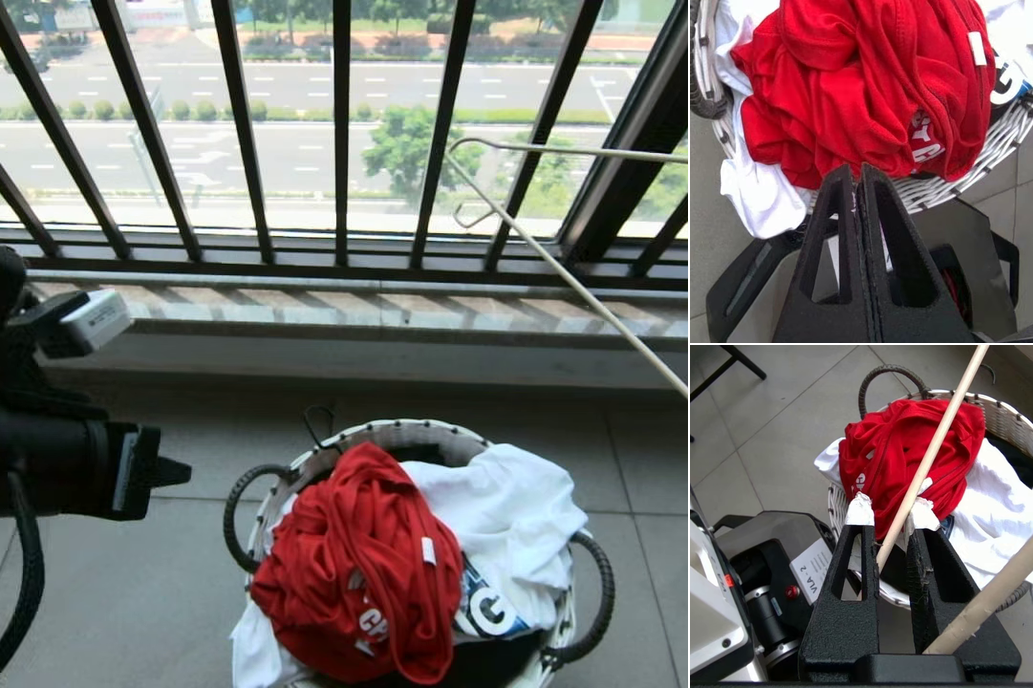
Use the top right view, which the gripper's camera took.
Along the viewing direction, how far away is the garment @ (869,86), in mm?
The garment @ (869,86) sits about 291 mm away.
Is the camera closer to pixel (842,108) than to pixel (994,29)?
Yes
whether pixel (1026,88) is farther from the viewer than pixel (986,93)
Yes
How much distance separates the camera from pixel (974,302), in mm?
Estimated at 672 mm.
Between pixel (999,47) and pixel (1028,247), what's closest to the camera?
Pixel (999,47) is the nearer one.
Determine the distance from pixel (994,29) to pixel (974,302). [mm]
Just about 427 mm.
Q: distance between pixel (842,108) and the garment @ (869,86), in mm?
Looks like 24 mm.
